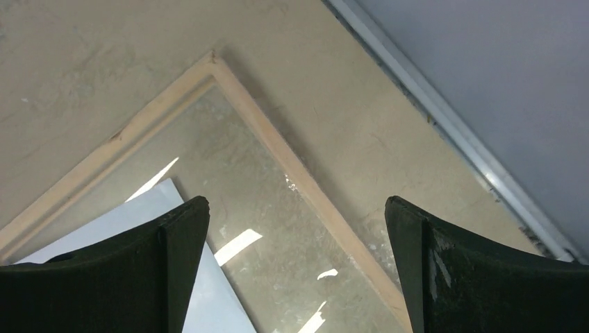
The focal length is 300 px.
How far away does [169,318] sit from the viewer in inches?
4.09

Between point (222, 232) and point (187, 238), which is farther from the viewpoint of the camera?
point (222, 232)

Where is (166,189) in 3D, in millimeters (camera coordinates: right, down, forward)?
(-131, 17, 294)

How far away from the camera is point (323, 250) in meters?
0.290

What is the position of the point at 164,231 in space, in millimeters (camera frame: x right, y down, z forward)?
(-45, 20, 101)

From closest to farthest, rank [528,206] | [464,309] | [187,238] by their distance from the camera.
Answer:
[464,309] → [187,238] → [528,206]

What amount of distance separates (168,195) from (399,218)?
238mm

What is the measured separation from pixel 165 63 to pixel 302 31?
136 millimetres

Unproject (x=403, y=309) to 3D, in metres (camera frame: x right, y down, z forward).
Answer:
(0.095, 0.127, 0.277)

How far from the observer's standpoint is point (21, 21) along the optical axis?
0.300 metres

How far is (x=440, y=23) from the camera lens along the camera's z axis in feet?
0.674

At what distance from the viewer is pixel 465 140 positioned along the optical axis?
0.913ft

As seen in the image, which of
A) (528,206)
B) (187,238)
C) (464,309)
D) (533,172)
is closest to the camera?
(464,309)

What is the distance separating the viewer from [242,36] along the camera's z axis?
0.928 ft

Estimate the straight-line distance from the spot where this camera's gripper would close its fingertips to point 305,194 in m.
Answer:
0.119

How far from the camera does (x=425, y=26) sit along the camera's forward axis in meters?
0.222

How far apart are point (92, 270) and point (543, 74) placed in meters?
0.220

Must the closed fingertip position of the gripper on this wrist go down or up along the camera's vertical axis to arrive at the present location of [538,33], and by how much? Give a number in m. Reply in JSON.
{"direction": "up", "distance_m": 0.084}

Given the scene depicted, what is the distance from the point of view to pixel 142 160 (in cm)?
29.9

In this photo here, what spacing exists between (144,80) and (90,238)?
171mm

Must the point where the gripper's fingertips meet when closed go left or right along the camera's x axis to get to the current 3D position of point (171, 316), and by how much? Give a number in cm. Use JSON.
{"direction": "left", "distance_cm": 4.4}

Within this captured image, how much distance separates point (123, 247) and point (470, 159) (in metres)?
0.286

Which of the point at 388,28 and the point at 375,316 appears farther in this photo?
the point at 375,316

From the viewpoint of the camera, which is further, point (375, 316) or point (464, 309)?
point (375, 316)

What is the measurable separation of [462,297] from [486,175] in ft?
0.789

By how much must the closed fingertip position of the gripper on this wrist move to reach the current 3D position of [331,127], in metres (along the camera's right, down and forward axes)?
(0.031, -0.056, 0.132)

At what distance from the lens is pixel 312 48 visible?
10.97 inches
